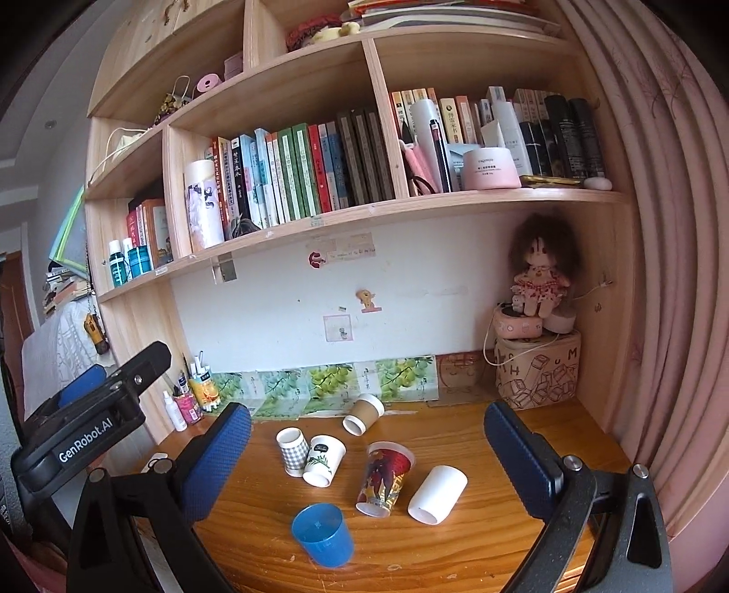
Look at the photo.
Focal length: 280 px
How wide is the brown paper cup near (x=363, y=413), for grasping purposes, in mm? Maybe 62 mm.
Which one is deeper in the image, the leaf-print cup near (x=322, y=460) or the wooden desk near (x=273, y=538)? The leaf-print cup is deeper.
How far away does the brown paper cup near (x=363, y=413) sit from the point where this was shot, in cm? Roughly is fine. 60 cm or so.
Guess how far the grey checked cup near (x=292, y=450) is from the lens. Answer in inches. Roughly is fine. Its depth is about 19 in.
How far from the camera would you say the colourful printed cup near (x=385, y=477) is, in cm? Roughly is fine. Maybe 39 cm.
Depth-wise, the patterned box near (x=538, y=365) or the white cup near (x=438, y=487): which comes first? I'd say the white cup.
